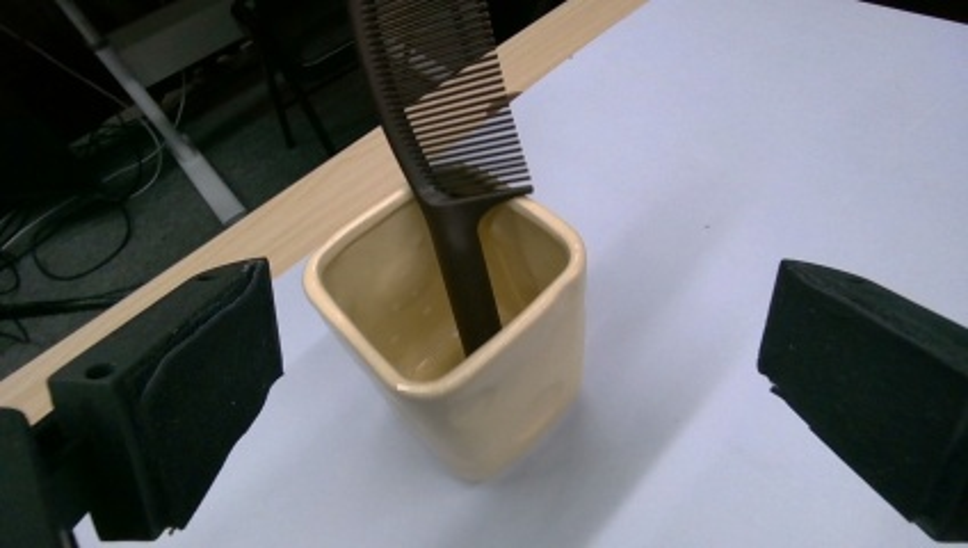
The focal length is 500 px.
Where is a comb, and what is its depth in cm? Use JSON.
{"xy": [425, 39], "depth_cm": 16.7}
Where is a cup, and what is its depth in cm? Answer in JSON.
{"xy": [478, 403], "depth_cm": 16.1}
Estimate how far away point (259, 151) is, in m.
1.492
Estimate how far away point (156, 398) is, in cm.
6.2
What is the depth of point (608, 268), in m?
0.292
